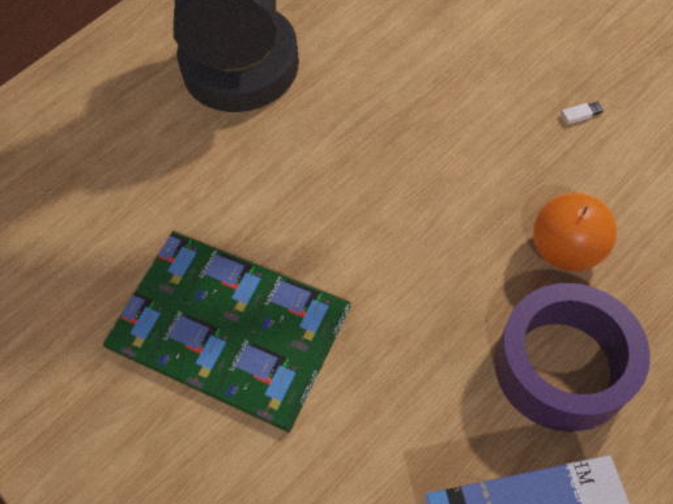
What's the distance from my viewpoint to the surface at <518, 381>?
I'd say 582mm.
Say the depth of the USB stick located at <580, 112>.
Around 743mm.
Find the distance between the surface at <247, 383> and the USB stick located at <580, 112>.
Best guess: 406mm.
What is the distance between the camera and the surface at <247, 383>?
Roughly 623mm from the viewpoint.
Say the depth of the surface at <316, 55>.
Roughly 799mm.
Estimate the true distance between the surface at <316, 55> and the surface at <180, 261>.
That's roughly 273mm.
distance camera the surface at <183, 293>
That's 663mm.
